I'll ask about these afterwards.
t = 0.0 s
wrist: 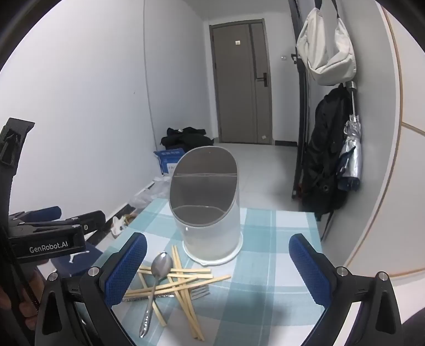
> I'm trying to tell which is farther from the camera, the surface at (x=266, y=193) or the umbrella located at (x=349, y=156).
the surface at (x=266, y=193)
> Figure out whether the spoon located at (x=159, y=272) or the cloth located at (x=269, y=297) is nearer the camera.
the cloth
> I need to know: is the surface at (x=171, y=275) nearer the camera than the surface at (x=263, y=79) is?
yes
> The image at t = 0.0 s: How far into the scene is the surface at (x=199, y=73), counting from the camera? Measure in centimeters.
approx. 204 centimeters
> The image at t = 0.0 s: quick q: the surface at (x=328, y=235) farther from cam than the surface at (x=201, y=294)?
yes
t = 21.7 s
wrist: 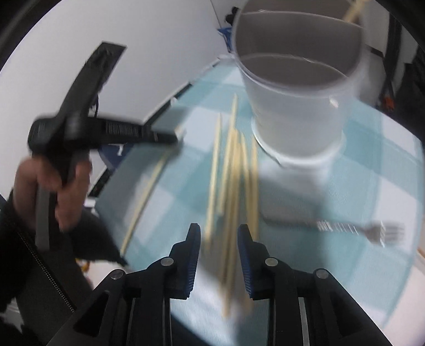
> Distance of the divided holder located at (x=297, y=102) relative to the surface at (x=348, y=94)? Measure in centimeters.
approx. 4 centimeters
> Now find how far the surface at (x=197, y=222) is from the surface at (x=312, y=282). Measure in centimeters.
approx. 14 centimeters
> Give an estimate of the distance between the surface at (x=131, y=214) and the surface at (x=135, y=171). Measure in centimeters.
approx. 7 centimeters
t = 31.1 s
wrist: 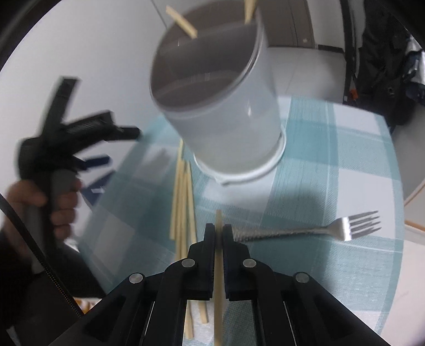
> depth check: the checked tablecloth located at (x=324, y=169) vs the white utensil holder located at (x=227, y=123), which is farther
the checked tablecloth
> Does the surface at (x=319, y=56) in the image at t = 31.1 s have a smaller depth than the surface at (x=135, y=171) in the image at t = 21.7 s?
no
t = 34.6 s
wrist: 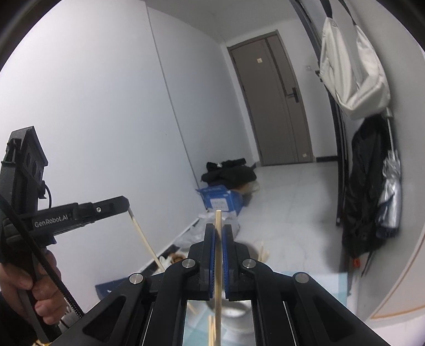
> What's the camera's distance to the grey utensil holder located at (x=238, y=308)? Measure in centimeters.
approx. 20 centimeters
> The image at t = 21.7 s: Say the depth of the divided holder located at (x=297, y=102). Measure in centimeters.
approx. 10 centimeters
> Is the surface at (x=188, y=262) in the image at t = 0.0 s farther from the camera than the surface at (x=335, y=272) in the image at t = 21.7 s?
yes
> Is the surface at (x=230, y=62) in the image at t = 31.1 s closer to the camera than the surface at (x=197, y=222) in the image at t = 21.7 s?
yes
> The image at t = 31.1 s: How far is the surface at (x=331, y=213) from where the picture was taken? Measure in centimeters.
approx. 13 centimeters
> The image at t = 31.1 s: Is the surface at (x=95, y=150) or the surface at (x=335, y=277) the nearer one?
the surface at (x=335, y=277)
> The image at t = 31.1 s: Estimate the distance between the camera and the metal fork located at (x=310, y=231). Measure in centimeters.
approx. 13 centimeters
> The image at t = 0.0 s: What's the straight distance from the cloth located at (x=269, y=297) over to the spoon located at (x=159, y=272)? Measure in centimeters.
approx. 18 centimeters
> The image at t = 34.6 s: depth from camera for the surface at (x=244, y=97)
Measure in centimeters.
approx. 236 centimeters
